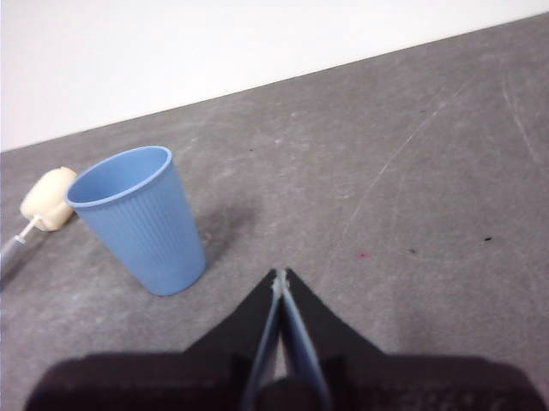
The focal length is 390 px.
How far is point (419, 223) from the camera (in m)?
0.312
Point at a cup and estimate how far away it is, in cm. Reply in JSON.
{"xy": [129, 197], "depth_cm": 26.3}
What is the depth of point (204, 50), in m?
0.717
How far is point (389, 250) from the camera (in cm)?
29.8
